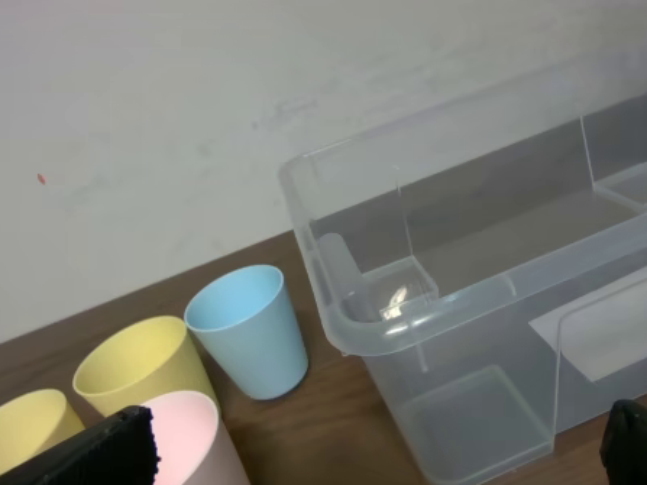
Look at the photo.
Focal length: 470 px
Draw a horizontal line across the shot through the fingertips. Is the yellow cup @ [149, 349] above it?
yes

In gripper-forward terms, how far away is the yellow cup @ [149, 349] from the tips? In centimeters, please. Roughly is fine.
21 centimeters

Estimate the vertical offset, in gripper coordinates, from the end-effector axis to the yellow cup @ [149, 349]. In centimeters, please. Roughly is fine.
down: 14 centimeters

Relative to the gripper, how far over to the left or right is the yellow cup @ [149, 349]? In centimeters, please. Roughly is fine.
left: 16 centimeters

